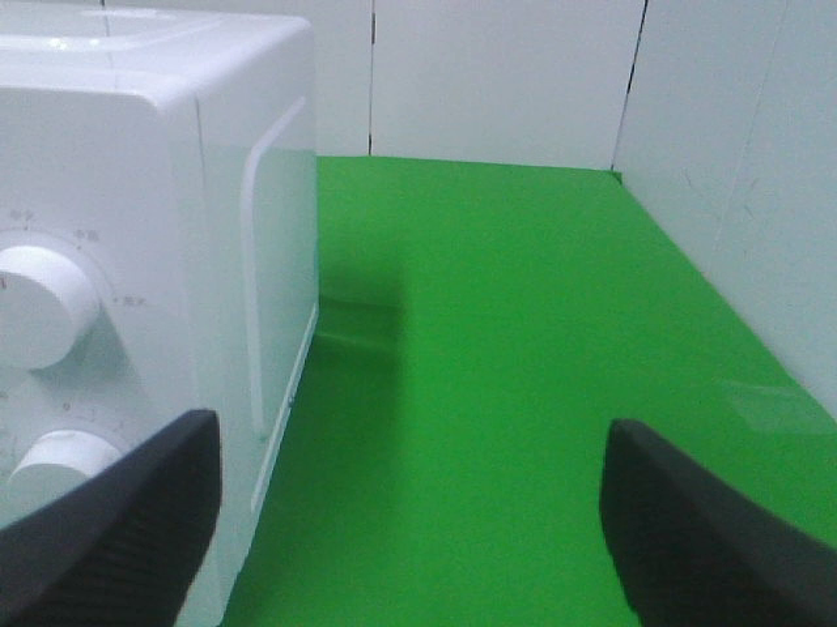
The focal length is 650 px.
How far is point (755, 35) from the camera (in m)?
0.612
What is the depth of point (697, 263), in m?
0.703
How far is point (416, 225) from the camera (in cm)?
77.7
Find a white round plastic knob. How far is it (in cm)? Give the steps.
Position in the image: (47, 297)
Opposite edges: (49, 251), (49, 365)
Apparent size = 365 − 251 = 114 px
Actual size ≈ 3.6 cm
Distance = focal length × actual size ÷ apparent size = 650 × 3.6 ÷ 114 = 20.5 cm
